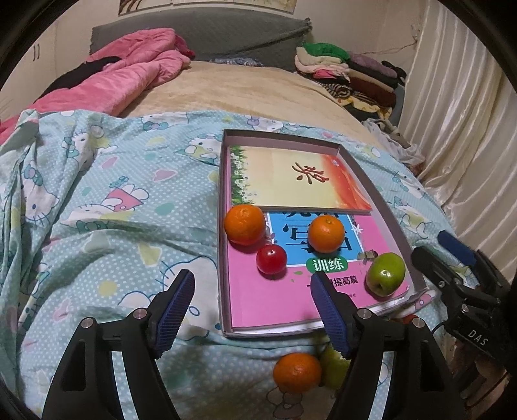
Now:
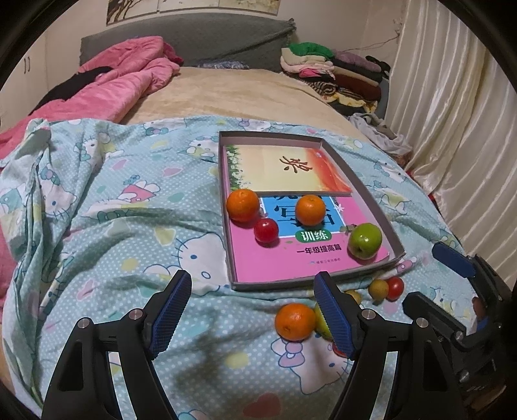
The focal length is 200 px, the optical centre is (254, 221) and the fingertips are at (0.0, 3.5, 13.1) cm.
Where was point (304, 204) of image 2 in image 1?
[320, 228]
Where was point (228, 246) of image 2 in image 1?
[224, 276]
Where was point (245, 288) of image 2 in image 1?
[240, 336]
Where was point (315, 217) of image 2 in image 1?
[332, 244]
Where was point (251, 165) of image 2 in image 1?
[258, 171]
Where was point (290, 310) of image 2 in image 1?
[293, 363]
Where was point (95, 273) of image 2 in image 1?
[72, 292]
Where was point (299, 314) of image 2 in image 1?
[303, 367]
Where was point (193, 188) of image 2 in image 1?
[186, 198]
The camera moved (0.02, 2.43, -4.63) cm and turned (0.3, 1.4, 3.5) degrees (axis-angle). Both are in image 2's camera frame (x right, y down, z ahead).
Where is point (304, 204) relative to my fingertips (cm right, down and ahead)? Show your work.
Same point in image 1: (320, 228)
Lens distortion: small
Without the rotation = (320, 228) rotated by (-0.3, -1.4, -3.5) degrees = (315, 225)
Shift in y = 225 - 204 = 21 px
Pixels from centre = 225 - 221 = 4 px
Depth = (focal length * move down - pixels from centre * move ahead) / shift = (200 * 2.43 - 4 * (-4.63)) / 21 = (486 - (-18.52)) / 21 = 504.52 / 21 = 24.0 cm
Right of the camera: about 6.2 cm
Down from the camera: about -2.0 cm
Offset = (right, down, depth) - fingertips = (6.2, -2.0, 24.0) - (0.0, 3.5, 13.1) = (6.2, -5.5, 10.9) cm
Between the fingers? no
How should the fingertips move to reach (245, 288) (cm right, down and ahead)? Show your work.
Same point in image 1: (240, 336)
Lens distortion: too large to triangulate
Depth: about 16.9 cm
Right of the camera: about -0.8 cm
Down from the camera: about 5.9 cm
Offset = (right, down, depth) - fingertips = (-0.8, 5.9, 16.9) - (0.0, 3.5, 13.1) = (-0.8, 2.4, 3.8) cm
Between the fingers? no
